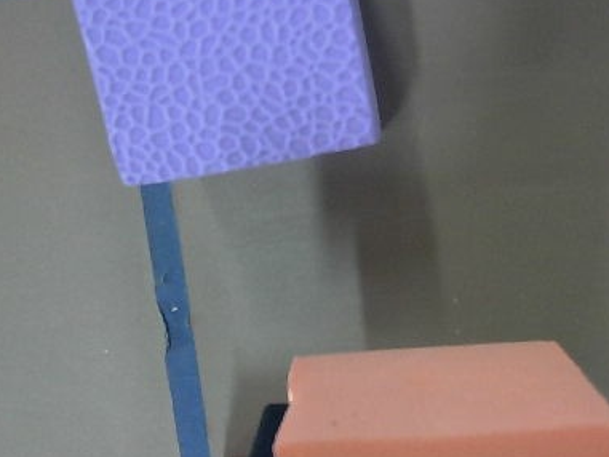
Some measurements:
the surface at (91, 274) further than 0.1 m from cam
Yes.
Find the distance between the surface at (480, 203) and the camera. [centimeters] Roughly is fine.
Around 23 cm.
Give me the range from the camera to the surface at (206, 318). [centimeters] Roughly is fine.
It's about 25 cm away.
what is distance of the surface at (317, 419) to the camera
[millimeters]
I'd estimate 134 mm.
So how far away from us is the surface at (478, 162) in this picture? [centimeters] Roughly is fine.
Roughly 23 cm.
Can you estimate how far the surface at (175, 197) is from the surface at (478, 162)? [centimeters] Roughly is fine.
About 10 cm, straight-line.
